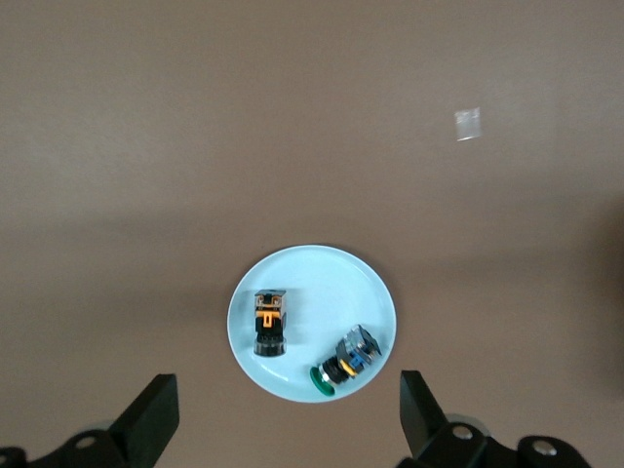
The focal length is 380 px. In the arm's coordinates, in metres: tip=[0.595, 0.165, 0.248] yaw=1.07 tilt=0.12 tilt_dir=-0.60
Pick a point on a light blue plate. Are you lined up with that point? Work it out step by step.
Light blue plate: pixel (334, 292)
Going straight down, the gripper lands at: (308, 249)
Gap right in the image ≈ 0.029 m
Gap up in the image ≈ -0.053 m
Image right, in the arm's axes = (cos(yaw), sin(yaw)) = (cos(1.07), sin(1.07)) = (0.480, 0.877)
Image up, in the arm's axes = (-sin(yaw), cos(yaw)) = (-0.877, 0.480)
Move = gap right · image right + gap up · image up = 0.029 · (0.480, 0.877) + (-0.053) · (-0.877, 0.480) = (0.060, 0.000) m
New position = tip + move = (0.595, 0.165) + (0.060, 0.000) = (0.655, 0.165) m
Length of the move = √(0.060² + 0.000²) = 0.060 m
Lined up (within 0.02 m)? 0.060 ≥ 0.02, so no
